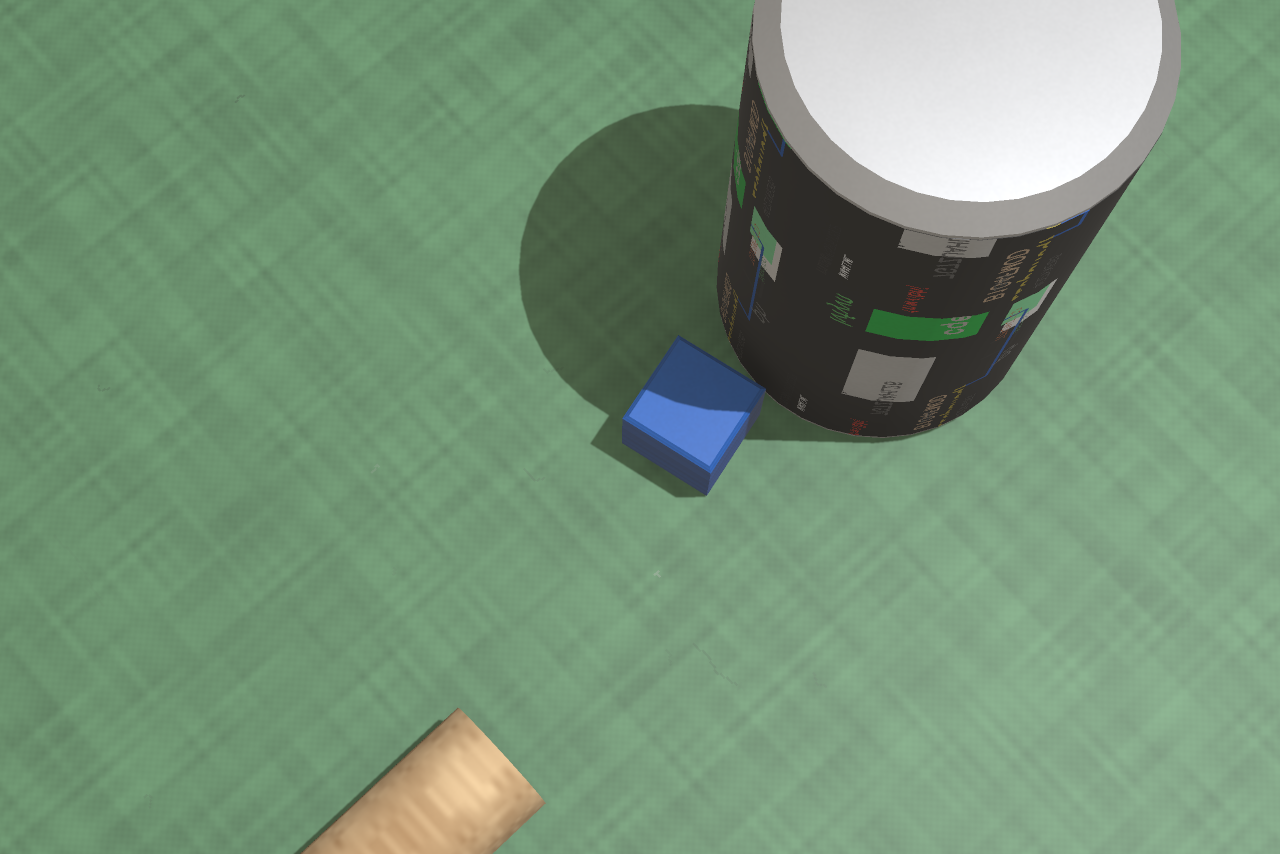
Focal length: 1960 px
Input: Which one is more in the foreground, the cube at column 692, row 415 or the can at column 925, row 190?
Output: The can
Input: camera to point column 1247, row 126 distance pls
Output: 42.5 cm
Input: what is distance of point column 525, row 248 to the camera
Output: 41.6 cm
